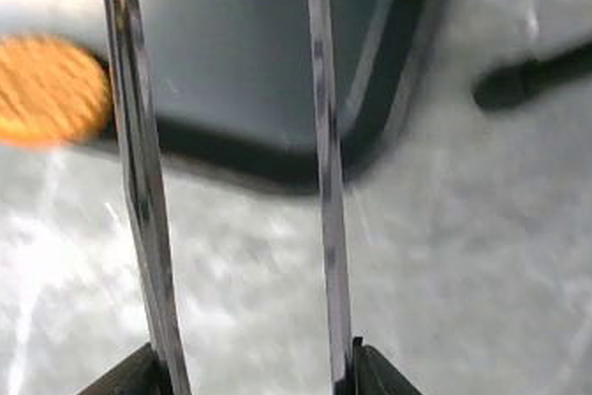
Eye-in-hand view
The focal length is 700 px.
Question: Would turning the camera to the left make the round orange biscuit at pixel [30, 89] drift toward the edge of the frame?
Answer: No

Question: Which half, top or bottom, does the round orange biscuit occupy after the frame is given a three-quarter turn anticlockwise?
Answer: Top

